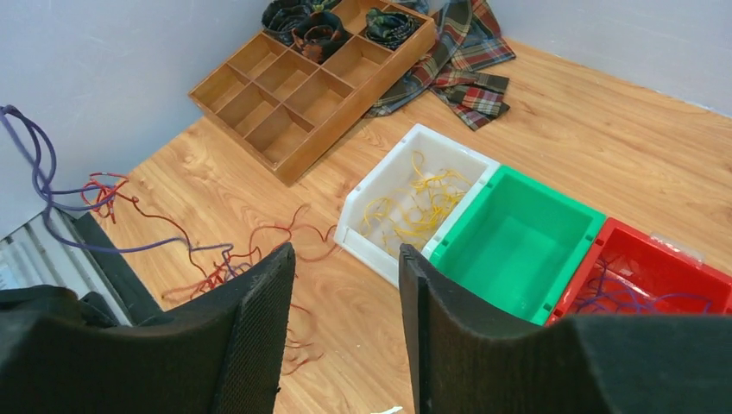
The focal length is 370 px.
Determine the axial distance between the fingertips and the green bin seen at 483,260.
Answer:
16.0 cm
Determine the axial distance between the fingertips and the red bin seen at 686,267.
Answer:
9.9 cm
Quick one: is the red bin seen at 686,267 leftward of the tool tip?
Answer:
no
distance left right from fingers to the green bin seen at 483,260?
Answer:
15.3 cm to the right
